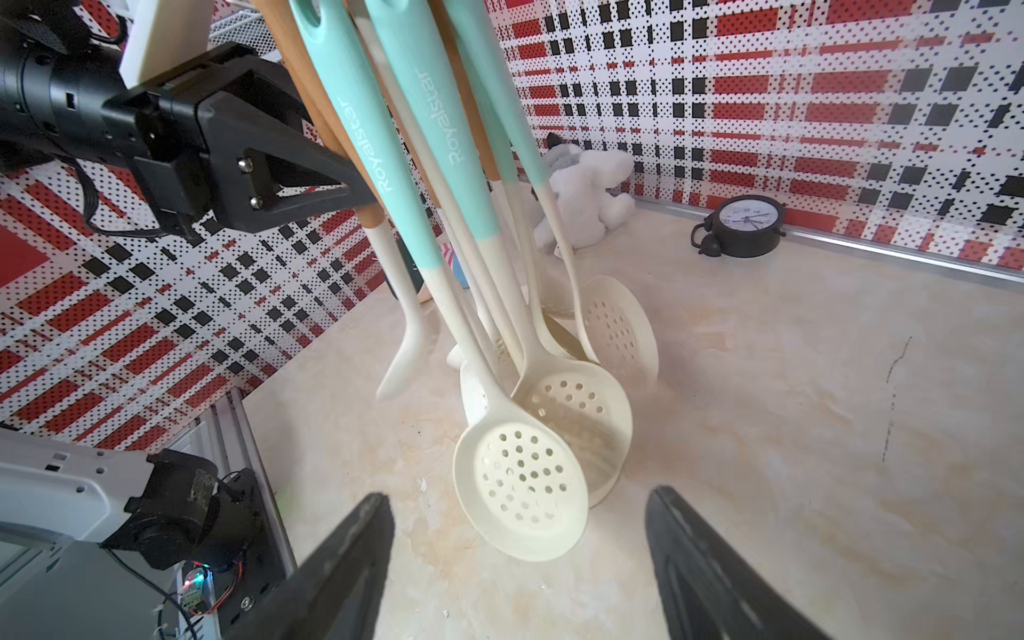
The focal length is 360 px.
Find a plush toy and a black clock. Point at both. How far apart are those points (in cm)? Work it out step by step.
Plush toy: at (588, 172), depth ≈ 56.5 cm
Black clock: at (741, 225), depth ≈ 50.9 cm
Offset across the image ≈ 22.5 cm
Depth offset = 56.5 − 50.9 = 5.6 cm
Total distance = √(offset across the image² + depth offset²) = √(22.5² + 5.6²) = 23.2 cm
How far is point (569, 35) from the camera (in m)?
0.601
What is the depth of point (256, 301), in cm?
66.6
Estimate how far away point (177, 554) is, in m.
0.381
